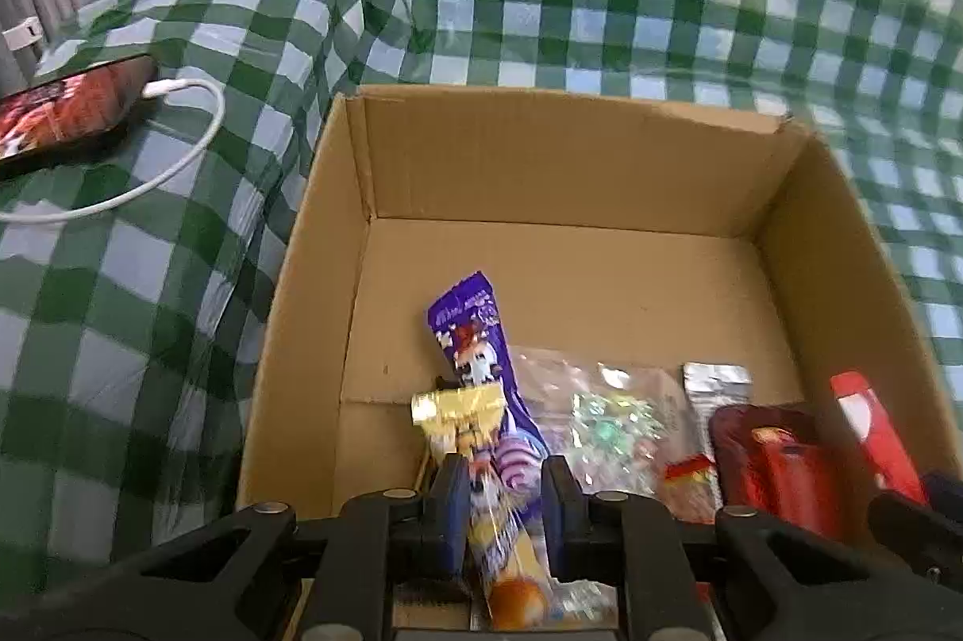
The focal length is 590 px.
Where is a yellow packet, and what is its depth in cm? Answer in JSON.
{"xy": [456, 417], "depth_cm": 24.1}
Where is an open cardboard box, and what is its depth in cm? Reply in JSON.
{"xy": [587, 174], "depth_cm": 34.2}
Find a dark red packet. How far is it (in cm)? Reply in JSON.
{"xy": [778, 468], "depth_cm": 26.4}
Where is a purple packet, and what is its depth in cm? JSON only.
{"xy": [480, 350], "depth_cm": 26.8}
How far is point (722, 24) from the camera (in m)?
0.468
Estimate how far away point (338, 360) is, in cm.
29.3
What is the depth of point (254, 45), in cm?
31.3
